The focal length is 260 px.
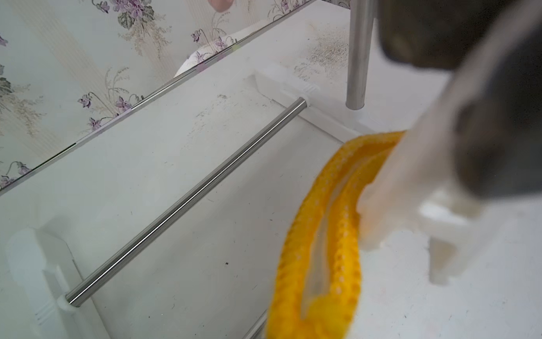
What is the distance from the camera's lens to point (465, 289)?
232mm

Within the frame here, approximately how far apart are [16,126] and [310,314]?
1.828 ft

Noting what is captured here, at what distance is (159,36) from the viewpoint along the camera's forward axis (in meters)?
0.520

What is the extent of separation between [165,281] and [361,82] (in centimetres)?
30.1

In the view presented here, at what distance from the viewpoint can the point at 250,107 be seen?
17.61 inches

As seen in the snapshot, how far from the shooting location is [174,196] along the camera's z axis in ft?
1.218

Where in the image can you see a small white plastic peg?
(396, 196)

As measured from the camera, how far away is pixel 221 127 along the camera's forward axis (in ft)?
1.421

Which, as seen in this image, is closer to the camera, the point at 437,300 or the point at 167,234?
the point at 437,300

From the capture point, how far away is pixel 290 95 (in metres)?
0.403

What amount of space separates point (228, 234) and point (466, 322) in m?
0.255

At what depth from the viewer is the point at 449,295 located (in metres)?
0.233

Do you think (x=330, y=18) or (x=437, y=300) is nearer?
(x=437, y=300)

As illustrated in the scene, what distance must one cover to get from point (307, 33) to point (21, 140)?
0.524 meters

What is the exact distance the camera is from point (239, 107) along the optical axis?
45.3cm

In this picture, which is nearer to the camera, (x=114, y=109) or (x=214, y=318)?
(x=214, y=318)

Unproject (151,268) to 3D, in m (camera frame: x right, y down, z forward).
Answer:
(-0.134, 0.106, 0.316)

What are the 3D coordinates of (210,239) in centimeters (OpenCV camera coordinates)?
(-7.0, 7.8, 32.2)
